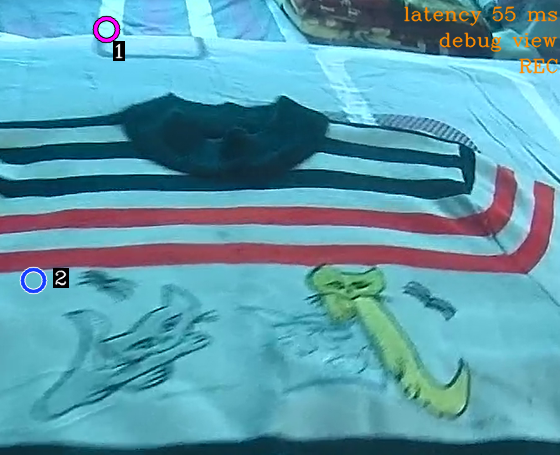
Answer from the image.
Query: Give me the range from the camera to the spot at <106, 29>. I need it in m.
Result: 1.331 metres
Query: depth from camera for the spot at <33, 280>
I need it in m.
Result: 0.329 metres
